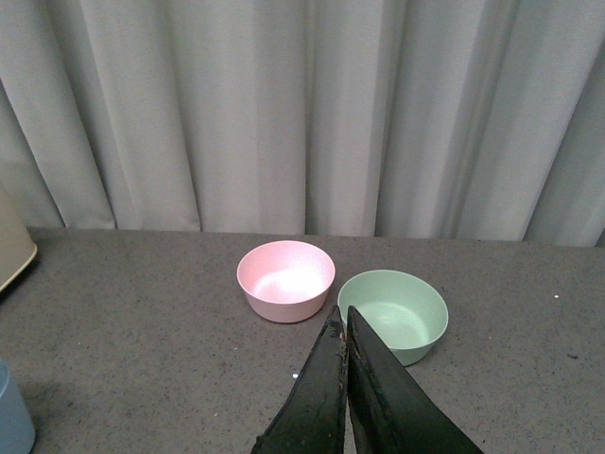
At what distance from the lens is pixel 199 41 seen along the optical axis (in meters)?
0.471

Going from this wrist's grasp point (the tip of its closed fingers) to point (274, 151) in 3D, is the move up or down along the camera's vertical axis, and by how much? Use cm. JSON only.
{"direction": "up", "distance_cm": 13.5}

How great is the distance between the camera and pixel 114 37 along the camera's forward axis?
1.435 feet

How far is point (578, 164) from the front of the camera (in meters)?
0.562

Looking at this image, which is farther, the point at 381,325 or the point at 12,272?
the point at 12,272

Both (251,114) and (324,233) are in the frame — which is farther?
(324,233)

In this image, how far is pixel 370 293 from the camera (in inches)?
18.12

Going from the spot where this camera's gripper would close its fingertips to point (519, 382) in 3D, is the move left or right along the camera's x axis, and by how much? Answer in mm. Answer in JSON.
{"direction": "right", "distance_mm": 212}

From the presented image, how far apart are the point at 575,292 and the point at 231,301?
1.498ft

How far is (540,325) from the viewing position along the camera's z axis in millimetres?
446

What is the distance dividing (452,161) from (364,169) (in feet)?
0.433

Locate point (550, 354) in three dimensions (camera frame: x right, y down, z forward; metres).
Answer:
(0.273, 0.135, 0.410)

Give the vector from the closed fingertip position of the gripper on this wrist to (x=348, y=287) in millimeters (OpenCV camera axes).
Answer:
(45, 42, 340)

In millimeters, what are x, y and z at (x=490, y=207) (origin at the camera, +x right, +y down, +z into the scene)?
(304, -39, 608)

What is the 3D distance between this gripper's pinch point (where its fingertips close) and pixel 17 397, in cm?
33.1

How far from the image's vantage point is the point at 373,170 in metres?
0.554

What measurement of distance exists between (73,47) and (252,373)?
18.20 inches

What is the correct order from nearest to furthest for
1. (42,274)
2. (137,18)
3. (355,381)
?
(355,381), (137,18), (42,274)

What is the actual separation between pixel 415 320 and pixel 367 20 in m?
0.357

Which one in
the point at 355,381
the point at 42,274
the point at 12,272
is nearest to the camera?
the point at 355,381

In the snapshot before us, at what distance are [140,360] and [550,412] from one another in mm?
411

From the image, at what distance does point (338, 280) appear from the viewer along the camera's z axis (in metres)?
0.518

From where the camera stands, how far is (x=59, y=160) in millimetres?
533

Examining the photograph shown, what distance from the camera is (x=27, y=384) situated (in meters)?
0.374

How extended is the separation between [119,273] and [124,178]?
14.9 cm

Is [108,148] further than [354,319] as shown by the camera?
Yes

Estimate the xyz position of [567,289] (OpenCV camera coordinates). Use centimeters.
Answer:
(35.9, 7.9, 50.5)
